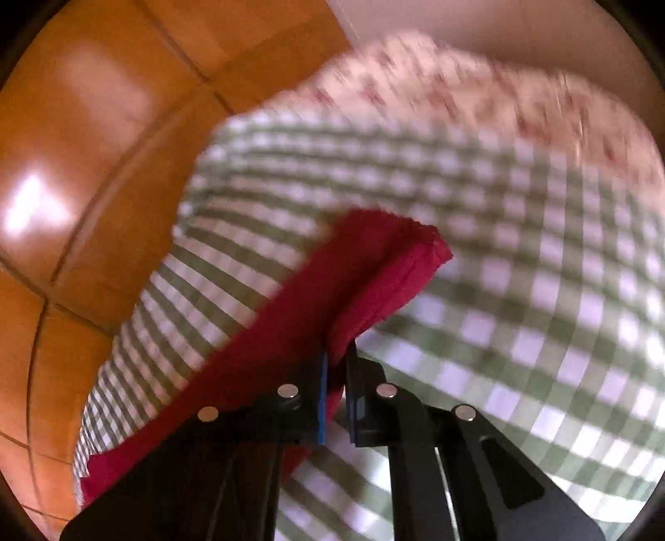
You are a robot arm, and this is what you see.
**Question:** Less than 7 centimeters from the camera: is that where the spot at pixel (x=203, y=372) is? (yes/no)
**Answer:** no

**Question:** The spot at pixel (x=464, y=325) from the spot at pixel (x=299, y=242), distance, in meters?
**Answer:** About 0.120 meters apart.

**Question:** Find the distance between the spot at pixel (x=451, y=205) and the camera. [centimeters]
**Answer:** Close to 13.6 centimeters.

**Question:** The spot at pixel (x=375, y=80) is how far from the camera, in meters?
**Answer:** Roughly 0.223 meters.

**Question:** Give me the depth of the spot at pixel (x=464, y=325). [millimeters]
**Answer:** 107 millimeters.

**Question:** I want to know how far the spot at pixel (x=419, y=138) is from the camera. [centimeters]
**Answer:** Around 16.5 centimeters.

